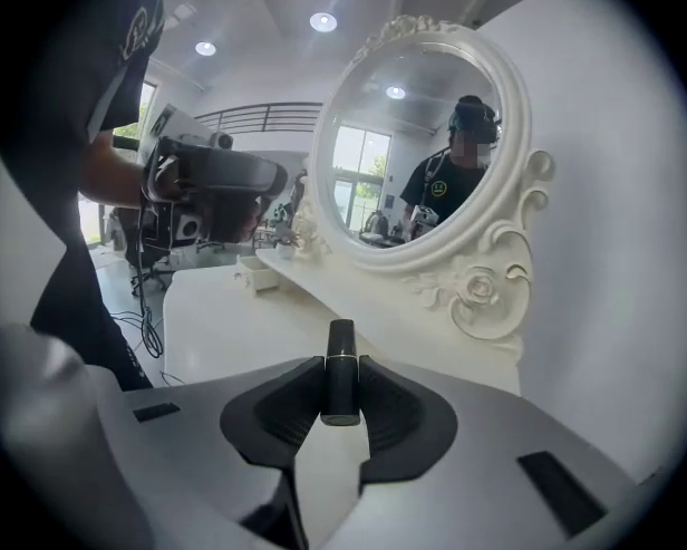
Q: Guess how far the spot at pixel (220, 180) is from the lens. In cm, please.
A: It's 10.4 centimeters away.
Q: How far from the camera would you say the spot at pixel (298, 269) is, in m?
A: It's about 0.472 meters away.
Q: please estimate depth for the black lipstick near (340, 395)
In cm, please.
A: Approximately 9.1 centimeters.
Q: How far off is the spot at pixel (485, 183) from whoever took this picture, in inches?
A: Looks like 7.5 inches.
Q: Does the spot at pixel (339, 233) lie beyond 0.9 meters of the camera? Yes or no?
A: no
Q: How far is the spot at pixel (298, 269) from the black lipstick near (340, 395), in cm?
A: About 41.1 centimeters, straight-line.
